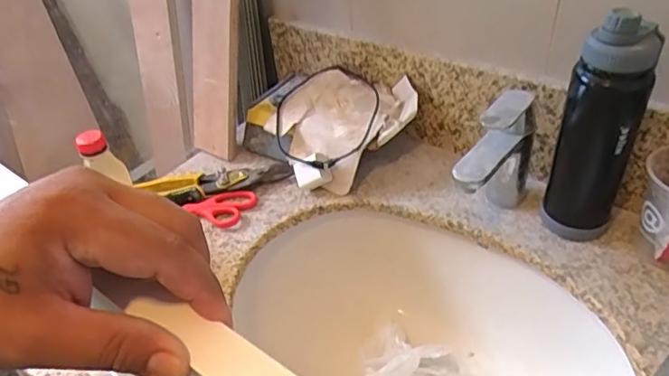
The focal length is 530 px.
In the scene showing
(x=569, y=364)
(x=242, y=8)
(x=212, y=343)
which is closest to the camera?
(x=212, y=343)

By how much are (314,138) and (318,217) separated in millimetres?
117

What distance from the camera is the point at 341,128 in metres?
0.76

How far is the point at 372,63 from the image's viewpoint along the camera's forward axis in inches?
31.85

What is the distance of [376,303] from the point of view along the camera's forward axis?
76.9 centimetres

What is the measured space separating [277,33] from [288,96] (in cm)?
15.3

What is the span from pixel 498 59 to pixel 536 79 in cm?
8.6

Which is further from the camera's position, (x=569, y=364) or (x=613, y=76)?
(x=569, y=364)

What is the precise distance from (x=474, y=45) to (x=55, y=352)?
68.5cm

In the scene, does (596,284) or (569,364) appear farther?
(569,364)

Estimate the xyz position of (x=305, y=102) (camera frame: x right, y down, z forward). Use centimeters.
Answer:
(-4.4, -12.8, 79.4)

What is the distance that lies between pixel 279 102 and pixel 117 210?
0.63 meters

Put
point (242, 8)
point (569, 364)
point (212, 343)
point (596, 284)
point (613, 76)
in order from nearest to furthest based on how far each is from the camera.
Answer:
1. point (212, 343)
2. point (613, 76)
3. point (596, 284)
4. point (569, 364)
5. point (242, 8)

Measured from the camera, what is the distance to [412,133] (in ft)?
2.76

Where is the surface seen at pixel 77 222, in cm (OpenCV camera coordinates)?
(-10.0, 1.4, 20.7)

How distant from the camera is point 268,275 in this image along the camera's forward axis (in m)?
0.76

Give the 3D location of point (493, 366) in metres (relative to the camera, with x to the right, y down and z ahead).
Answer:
(0.218, 0.246, 0.730)

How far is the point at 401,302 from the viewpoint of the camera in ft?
2.50

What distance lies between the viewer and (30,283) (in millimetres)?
204

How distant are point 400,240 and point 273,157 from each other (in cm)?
24.1

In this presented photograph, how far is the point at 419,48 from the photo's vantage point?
32.45 inches

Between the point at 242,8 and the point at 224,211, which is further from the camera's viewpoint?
the point at 242,8

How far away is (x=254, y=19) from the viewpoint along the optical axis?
916 mm
